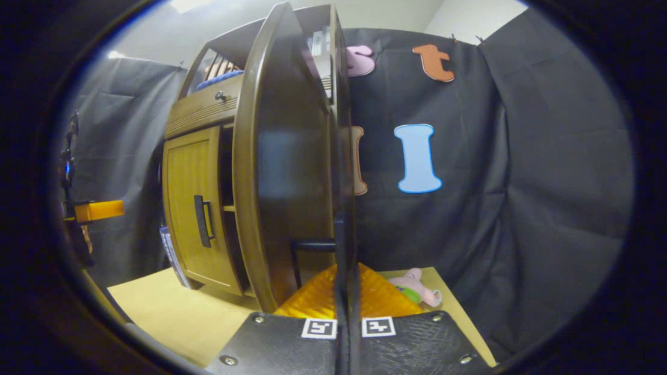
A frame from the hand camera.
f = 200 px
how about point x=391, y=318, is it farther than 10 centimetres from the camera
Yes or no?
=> No.
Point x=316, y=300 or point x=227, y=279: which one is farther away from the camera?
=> Point x=227, y=279.
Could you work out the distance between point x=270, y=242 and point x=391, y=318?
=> Roughly 8.3 centimetres.
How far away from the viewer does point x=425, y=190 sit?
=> Roughly 68.0 centimetres.
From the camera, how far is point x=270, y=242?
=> Roughly 11.1 centimetres.
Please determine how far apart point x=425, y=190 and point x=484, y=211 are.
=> Roughly 32.2 centimetres.
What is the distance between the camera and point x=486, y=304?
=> Roughly 57.7 centimetres.
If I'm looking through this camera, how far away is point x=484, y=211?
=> Roughly 64.7 centimetres.
